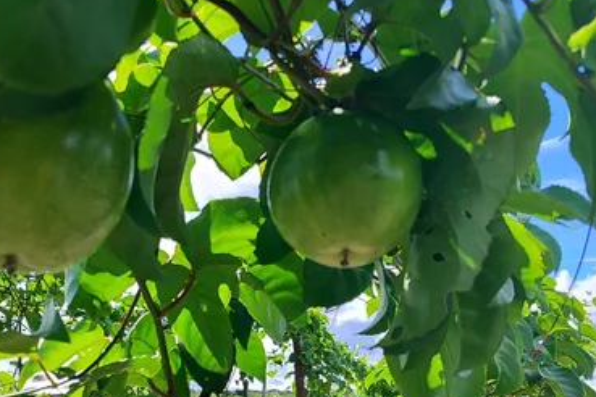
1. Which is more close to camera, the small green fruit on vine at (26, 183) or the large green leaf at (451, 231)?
the small green fruit on vine
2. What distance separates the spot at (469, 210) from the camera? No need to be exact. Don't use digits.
fifty centimetres
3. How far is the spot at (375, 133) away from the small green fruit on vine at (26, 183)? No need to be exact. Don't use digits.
fifteen centimetres
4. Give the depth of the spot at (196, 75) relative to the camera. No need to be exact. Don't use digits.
fifty centimetres
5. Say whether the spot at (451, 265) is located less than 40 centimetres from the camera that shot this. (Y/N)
N
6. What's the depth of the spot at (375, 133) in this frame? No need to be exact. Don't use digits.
forty-nine centimetres
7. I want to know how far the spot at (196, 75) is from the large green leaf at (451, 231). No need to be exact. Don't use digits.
thirteen centimetres
